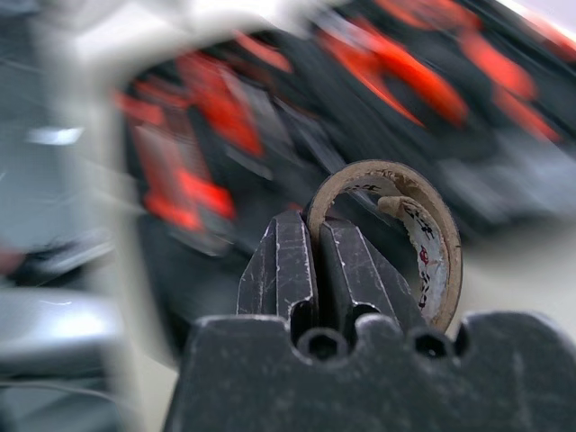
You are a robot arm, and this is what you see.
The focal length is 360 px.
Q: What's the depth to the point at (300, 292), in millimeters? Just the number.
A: 63
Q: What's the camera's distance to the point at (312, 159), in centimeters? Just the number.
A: 21.4
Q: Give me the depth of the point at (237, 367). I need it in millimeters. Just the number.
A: 50
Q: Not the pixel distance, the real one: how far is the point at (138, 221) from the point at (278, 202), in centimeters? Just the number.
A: 8.8
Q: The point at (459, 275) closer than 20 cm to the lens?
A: yes
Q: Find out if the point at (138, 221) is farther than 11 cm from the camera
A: yes
